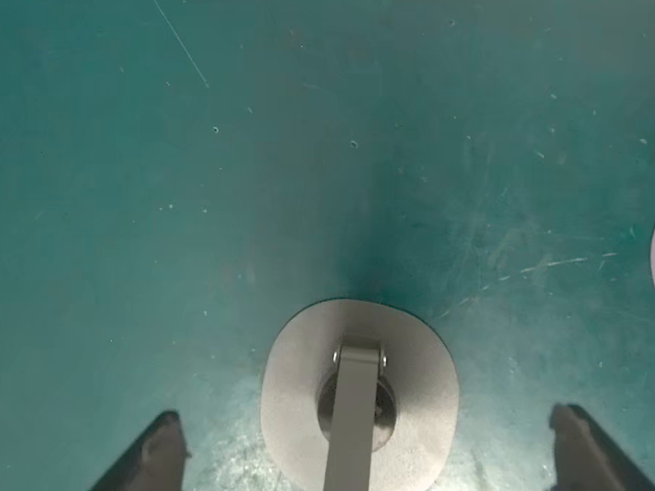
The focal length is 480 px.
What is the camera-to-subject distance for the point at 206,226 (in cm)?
21.4

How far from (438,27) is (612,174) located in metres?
0.089

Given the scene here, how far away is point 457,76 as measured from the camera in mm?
186

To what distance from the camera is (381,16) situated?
0.186 metres

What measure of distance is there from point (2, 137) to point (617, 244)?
26.5cm

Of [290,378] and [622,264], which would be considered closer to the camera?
[622,264]

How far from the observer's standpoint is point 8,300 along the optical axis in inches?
9.23

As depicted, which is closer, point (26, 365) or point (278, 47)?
point (278, 47)

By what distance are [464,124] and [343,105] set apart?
50mm

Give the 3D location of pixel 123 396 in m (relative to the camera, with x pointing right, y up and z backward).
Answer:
(-0.089, -0.060, -0.234)

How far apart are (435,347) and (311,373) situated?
0.174 feet

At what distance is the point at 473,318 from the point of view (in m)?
0.203

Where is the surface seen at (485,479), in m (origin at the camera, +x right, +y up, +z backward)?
(0.067, -0.090, -0.214)

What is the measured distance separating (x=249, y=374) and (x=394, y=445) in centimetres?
6.8

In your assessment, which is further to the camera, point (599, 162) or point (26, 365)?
point (26, 365)

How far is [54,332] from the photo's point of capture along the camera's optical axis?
0.234 meters

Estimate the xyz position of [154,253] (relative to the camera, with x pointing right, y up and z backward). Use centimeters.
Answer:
(-7.4, -0.2, -22.0)

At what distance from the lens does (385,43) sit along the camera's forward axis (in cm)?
18.8

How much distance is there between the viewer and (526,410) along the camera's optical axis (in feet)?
0.677

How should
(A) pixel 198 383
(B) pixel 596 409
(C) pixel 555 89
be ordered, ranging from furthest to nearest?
(A) pixel 198 383
(B) pixel 596 409
(C) pixel 555 89

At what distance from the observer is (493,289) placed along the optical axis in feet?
0.655

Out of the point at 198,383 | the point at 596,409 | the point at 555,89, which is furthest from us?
the point at 198,383

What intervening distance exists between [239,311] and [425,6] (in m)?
0.143
